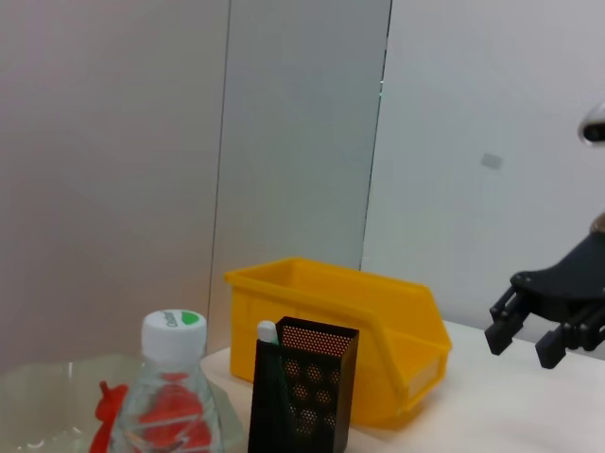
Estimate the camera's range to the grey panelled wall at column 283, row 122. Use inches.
about 29.8 inches
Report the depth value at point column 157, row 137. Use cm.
about 57.7 centimetres
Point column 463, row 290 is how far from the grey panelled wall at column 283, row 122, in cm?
about 42.7 centimetres
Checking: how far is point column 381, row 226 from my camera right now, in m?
about 1.010 metres
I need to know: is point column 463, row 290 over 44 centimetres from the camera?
yes
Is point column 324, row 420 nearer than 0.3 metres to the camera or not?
no
